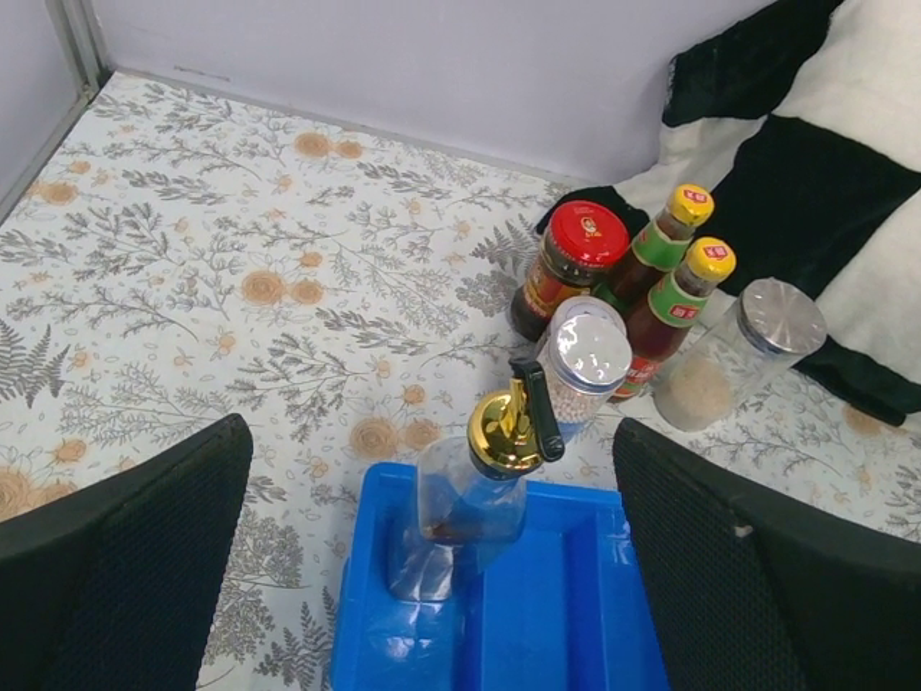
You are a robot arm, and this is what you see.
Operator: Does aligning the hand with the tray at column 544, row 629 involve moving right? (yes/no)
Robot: yes
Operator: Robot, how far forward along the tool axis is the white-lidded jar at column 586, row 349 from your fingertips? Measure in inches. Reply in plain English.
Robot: That'd be 7.5 inches.
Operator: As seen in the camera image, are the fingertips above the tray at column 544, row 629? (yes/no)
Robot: Yes.
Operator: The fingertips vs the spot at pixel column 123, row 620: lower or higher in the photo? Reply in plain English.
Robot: In the photo, the fingertips appear higher than the spot at pixel column 123, row 620.
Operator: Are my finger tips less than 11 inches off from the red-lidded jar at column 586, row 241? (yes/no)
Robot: no
